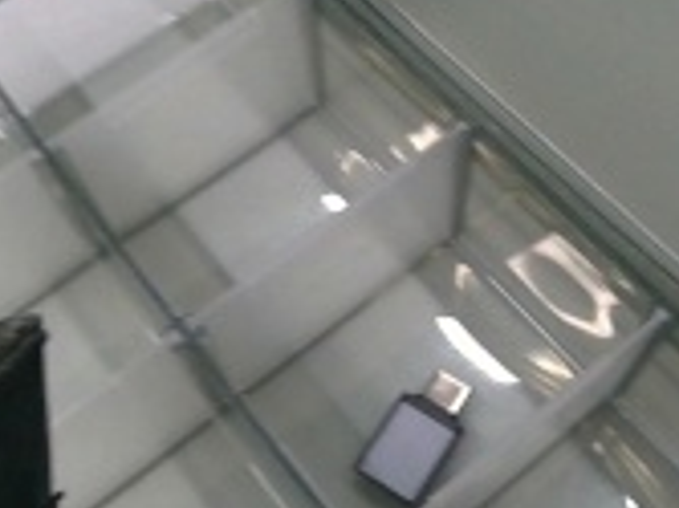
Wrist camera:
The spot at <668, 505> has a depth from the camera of 16.8cm.
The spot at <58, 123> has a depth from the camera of 22.0cm.
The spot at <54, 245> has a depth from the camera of 18.7cm.
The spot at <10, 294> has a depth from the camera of 18.8cm.
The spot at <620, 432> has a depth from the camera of 17.5cm.
